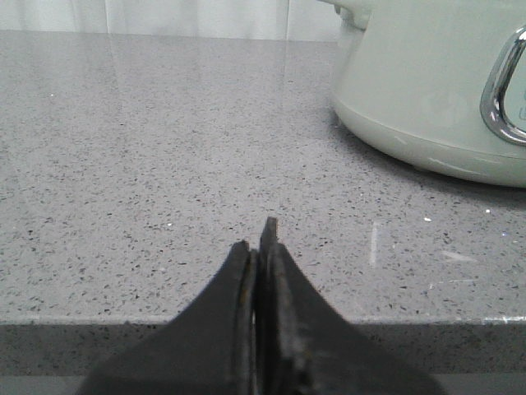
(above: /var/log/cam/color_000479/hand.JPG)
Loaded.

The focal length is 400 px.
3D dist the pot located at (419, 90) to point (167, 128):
21.3 cm
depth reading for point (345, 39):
31.2 cm
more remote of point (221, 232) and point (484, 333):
point (221, 232)
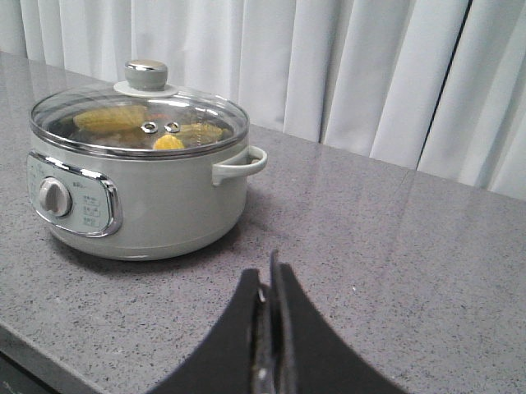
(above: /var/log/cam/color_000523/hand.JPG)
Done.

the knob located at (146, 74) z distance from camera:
44.2 cm
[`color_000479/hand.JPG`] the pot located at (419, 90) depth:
26.2 cm
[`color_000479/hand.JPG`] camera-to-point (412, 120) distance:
27.1 cm
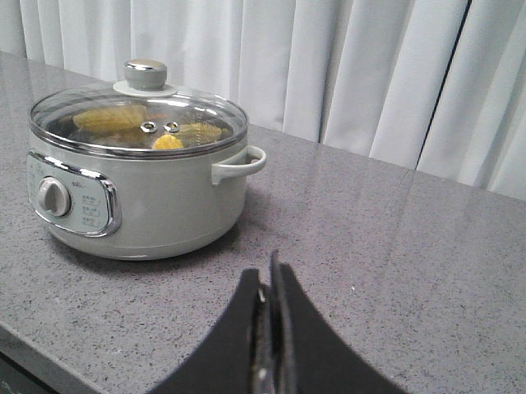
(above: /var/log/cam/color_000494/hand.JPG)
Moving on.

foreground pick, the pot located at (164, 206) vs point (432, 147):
the pot located at (164, 206)
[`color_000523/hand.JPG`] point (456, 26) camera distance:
65.7 cm
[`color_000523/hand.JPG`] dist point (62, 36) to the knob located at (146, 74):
84.0 cm
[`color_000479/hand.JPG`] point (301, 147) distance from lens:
33.6 cm
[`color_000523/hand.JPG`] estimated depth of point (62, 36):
111.2 cm
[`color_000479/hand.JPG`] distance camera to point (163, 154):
31.7 cm
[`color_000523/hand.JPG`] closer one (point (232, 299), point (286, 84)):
point (232, 299)
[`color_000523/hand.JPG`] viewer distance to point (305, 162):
75.2 cm
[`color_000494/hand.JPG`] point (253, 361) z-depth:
7.1 cm
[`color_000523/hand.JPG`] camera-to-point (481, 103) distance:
69.3 cm
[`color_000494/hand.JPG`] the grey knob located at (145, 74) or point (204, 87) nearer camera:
the grey knob located at (145, 74)
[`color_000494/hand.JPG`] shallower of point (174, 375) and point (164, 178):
point (174, 375)
